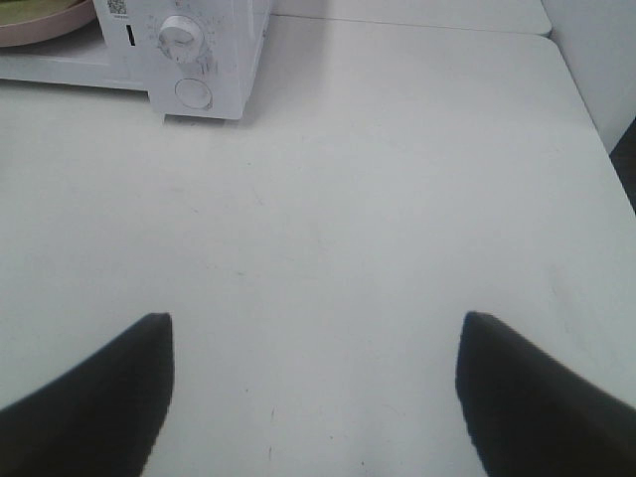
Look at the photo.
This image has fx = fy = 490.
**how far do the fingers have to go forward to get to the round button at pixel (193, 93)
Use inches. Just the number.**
16.0

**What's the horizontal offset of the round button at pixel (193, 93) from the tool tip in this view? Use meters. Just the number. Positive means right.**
-0.115

